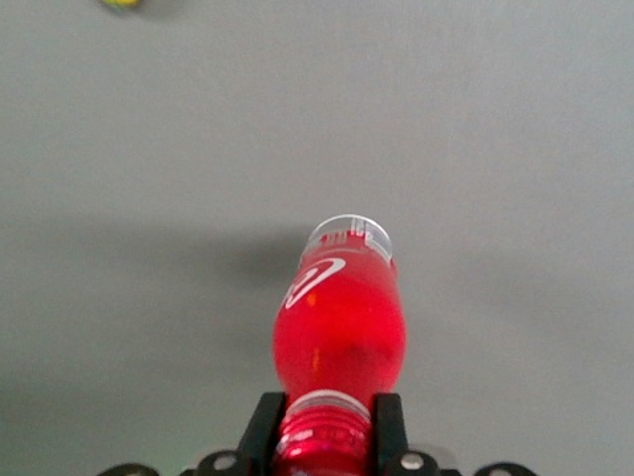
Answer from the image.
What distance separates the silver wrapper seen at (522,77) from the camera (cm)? Not visible
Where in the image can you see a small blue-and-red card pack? Not in the image
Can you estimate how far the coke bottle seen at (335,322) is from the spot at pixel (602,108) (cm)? 34.5
